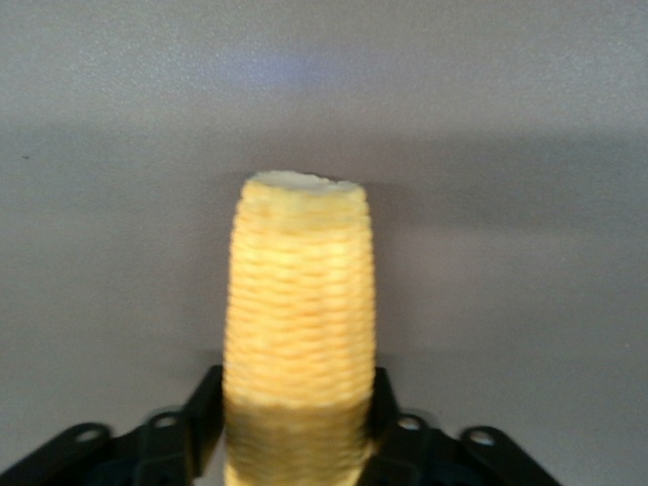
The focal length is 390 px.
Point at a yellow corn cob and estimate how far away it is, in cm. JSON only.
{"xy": [300, 341], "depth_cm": 11.8}
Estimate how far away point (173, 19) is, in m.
0.120
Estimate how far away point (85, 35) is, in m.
0.123
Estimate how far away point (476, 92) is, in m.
0.120
